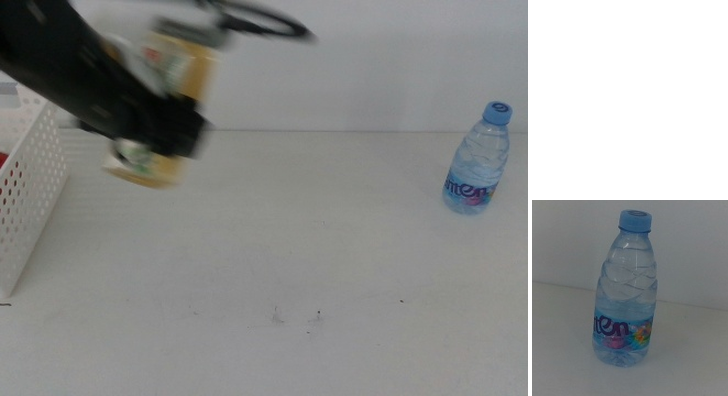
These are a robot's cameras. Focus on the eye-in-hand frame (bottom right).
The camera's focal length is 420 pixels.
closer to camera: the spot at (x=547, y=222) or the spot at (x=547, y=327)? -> spot at (x=547, y=327)
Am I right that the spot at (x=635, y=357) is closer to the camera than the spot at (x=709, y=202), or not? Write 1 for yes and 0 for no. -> 1
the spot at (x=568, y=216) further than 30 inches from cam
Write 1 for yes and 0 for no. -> 0
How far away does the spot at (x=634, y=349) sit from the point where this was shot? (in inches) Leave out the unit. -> 18.0
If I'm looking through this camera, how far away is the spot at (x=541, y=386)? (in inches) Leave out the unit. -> 16.5
